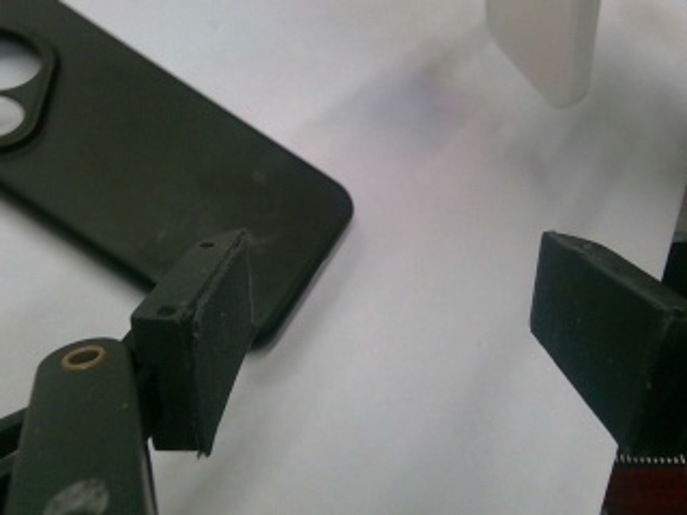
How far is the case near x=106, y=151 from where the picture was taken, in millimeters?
About 158 mm
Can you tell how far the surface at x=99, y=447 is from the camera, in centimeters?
About 4.8 cm
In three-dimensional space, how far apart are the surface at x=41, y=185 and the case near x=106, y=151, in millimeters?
About 23 mm
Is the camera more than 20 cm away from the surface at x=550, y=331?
No
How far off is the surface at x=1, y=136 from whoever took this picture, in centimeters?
About 14.6 cm
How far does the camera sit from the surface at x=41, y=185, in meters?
About 0.146 m
